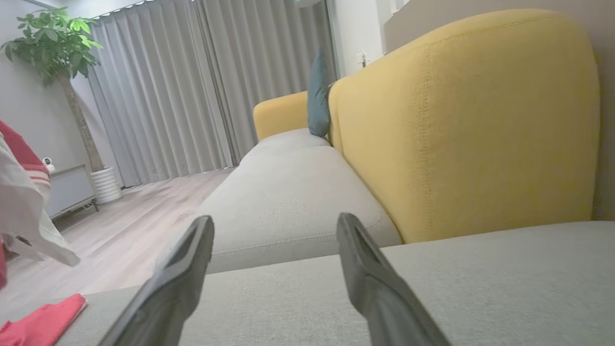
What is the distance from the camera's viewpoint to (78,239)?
2.017m

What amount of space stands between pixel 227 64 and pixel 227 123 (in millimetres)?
673

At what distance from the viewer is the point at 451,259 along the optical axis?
1.281ft

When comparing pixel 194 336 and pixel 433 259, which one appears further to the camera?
pixel 433 259

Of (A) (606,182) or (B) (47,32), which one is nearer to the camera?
(A) (606,182)

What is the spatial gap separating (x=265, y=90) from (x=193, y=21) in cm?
112.1

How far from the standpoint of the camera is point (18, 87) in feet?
8.449

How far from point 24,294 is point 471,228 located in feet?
6.265

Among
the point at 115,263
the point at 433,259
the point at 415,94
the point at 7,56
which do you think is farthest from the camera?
the point at 7,56

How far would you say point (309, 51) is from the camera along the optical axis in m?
3.607

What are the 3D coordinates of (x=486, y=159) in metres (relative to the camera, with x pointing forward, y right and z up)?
(0.532, 0.288, 0.020)

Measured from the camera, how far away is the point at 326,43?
3.588m

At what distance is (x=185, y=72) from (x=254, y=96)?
0.866 m

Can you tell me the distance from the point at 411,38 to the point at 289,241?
44.95 inches

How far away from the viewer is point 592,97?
519 millimetres

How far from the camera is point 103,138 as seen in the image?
11.768 feet

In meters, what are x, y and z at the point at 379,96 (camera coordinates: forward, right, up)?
(0.722, 0.158, 0.168)

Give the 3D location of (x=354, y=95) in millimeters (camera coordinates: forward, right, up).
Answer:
(1059, 152, 251)

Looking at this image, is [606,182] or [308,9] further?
[308,9]

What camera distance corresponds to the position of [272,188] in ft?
2.989

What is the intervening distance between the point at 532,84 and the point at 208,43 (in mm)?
3656

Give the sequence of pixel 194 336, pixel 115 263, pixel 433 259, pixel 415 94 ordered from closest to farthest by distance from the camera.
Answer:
1. pixel 194 336
2. pixel 433 259
3. pixel 415 94
4. pixel 115 263

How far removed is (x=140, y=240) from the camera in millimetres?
1778
